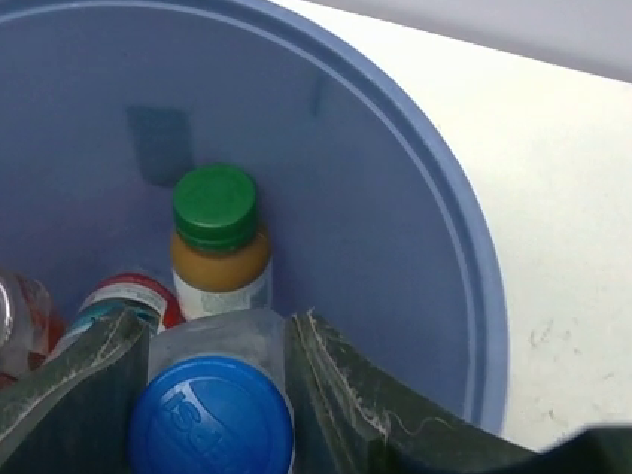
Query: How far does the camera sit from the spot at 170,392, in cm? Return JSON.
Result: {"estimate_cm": 10.9}
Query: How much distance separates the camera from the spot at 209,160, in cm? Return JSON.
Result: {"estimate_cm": 30.7}
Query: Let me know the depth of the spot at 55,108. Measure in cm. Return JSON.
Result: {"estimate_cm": 26.2}
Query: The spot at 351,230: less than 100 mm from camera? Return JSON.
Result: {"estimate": false}
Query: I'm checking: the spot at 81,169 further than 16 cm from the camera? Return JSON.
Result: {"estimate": true}
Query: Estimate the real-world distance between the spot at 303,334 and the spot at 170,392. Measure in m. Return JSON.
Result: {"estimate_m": 0.030}
